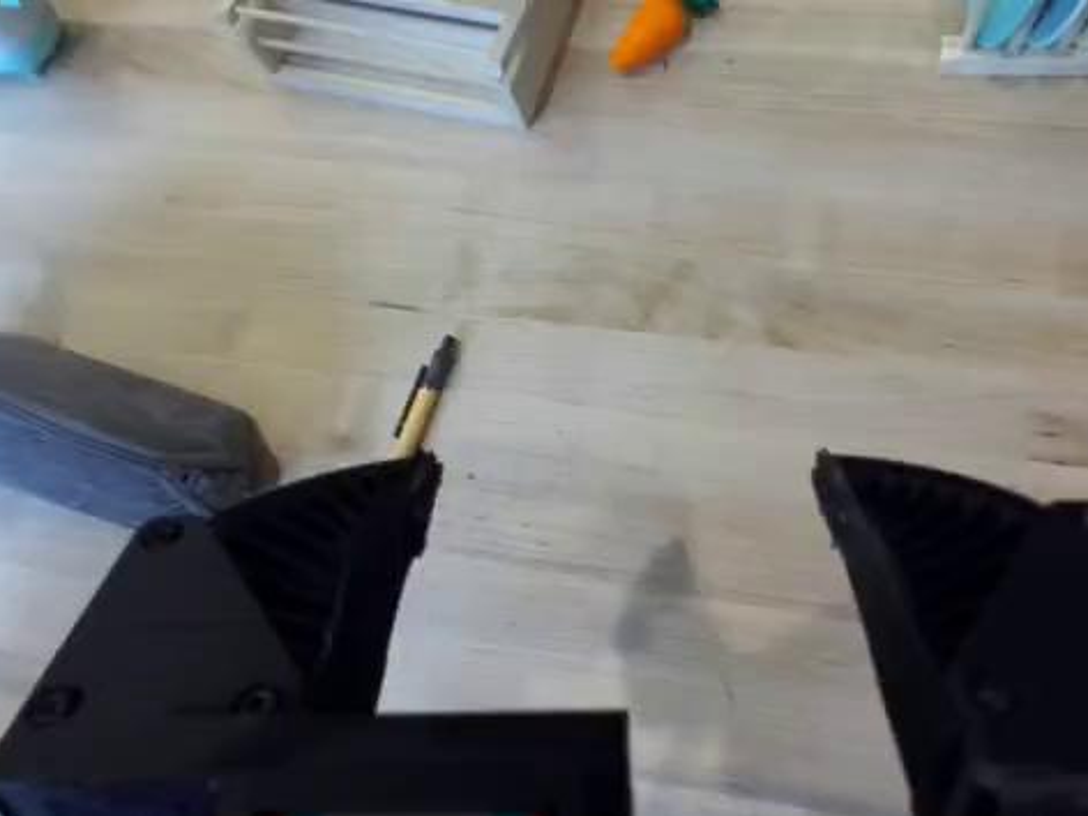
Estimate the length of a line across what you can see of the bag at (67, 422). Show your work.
Real span ≈ 8.1 cm
Edges: (42, 499), (90, 357)
Apparent span = √((90 − 42)² + (499 − 357)²) = 150 px
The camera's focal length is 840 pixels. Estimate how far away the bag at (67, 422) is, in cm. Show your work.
Distance = focal length × real span / apparent span = 840 × 8.1 / 150 = 45.4 cm
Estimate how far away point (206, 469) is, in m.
0.430
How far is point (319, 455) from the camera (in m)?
0.481
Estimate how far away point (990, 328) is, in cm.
44.7
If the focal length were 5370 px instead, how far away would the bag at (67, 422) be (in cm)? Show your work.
Distance = focal length × real span / apparent span = 5370 × 8.1 / 150 = 290.0 cm
